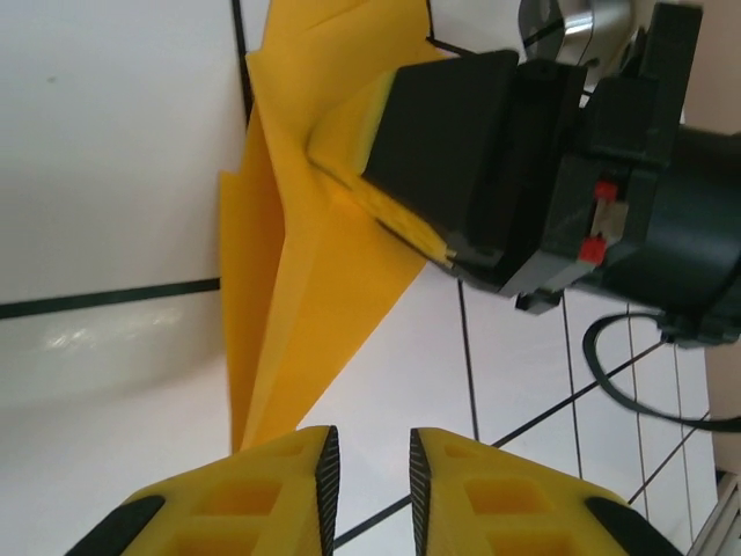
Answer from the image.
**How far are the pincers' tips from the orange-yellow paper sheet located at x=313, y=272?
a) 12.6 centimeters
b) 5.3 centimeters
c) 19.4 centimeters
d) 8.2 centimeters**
d

